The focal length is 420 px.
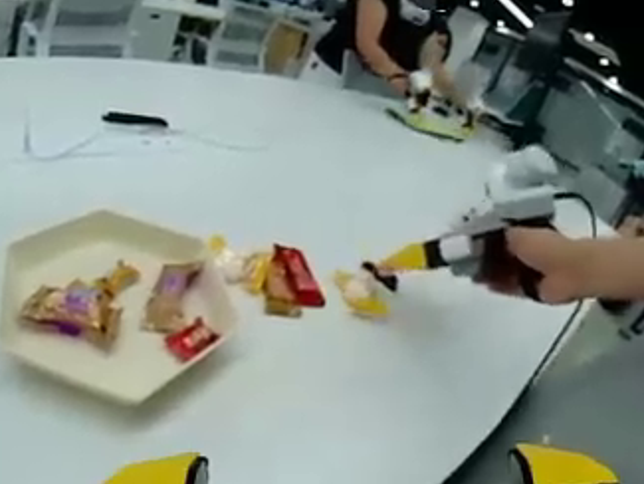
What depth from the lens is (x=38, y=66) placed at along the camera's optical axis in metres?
0.771

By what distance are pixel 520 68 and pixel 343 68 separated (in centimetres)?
110.3

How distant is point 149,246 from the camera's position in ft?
1.290

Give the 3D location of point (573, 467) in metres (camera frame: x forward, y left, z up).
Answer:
(0.080, -0.062, -0.056)

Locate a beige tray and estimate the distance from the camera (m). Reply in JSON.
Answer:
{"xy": [46, 250], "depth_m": 0.327}

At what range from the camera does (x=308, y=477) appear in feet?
0.870

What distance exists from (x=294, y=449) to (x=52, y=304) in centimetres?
21.6

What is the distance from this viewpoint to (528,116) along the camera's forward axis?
6.557 ft

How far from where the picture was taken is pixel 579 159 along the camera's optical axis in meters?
4.670

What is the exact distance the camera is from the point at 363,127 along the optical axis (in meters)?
1.157

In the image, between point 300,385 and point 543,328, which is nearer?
point 300,385

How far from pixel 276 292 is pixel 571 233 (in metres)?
1.041

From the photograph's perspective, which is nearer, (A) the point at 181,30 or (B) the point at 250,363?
(B) the point at 250,363

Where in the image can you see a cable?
[131, 120]

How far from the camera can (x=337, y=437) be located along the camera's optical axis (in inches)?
11.93

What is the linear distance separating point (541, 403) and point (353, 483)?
250 mm

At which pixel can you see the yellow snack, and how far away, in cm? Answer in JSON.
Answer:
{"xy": [357, 296], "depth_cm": 46.0}

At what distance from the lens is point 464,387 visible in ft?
1.308

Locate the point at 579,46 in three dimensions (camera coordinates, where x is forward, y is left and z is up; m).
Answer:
(4.598, -3.517, 2.782)

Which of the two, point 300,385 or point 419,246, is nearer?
point 300,385
